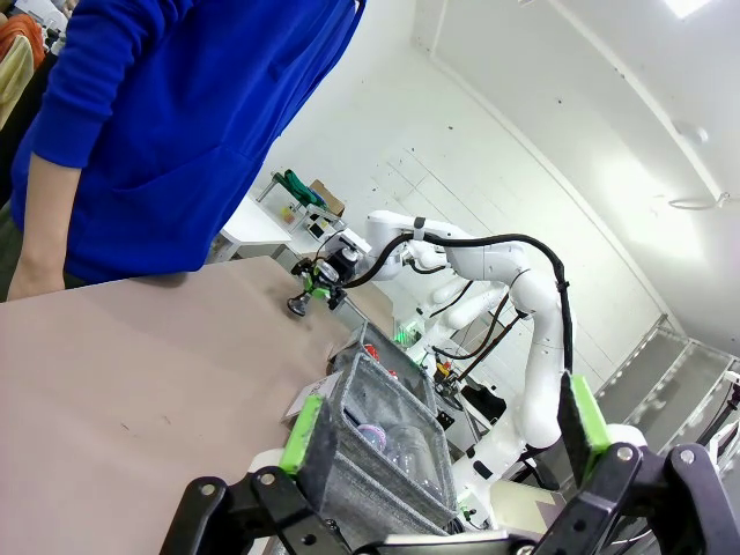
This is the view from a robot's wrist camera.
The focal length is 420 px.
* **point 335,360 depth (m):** 0.84
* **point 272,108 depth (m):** 0.54
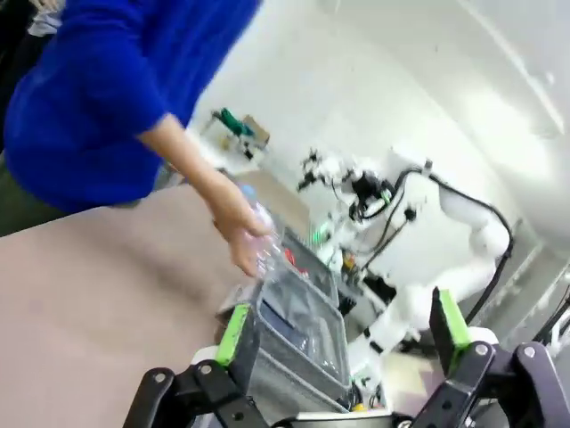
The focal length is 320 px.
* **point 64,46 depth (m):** 0.32
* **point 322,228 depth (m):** 2.79
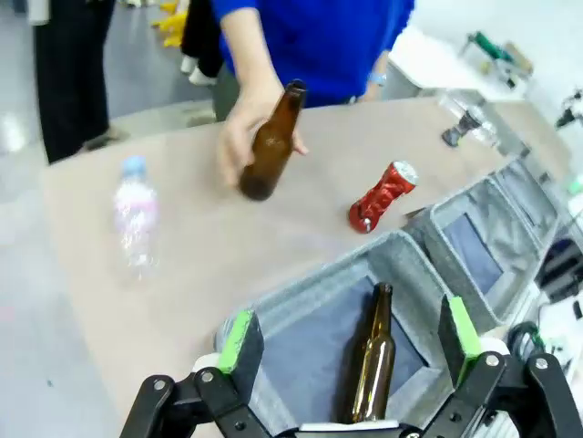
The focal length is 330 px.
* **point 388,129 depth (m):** 0.73
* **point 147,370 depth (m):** 0.31
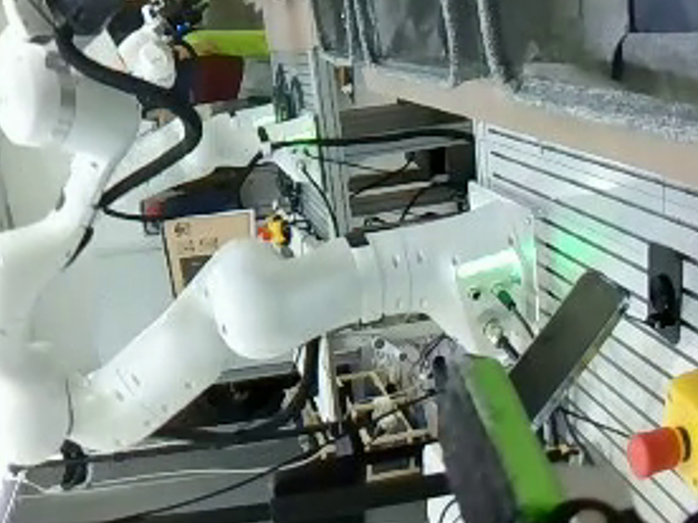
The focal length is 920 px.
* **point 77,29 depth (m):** 0.94
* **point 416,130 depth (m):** 2.60
